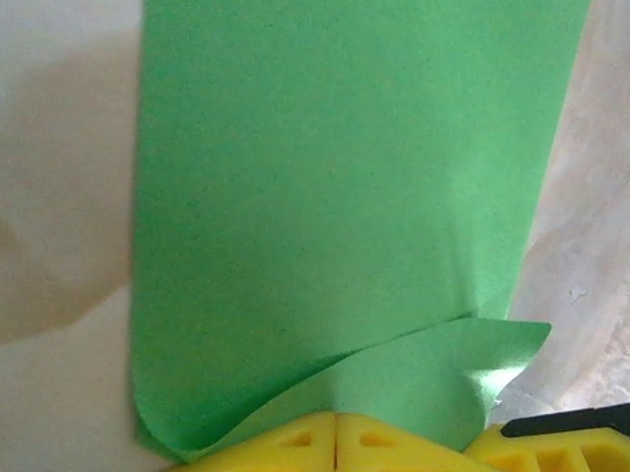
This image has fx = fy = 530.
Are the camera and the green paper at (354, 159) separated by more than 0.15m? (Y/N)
N.
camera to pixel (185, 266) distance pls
Depth: 6.3cm.
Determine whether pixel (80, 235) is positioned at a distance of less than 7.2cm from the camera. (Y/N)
Y.
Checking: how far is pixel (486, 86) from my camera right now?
Roughly 9.5cm from the viewpoint.
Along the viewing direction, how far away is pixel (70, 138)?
Roughly 5.0cm.
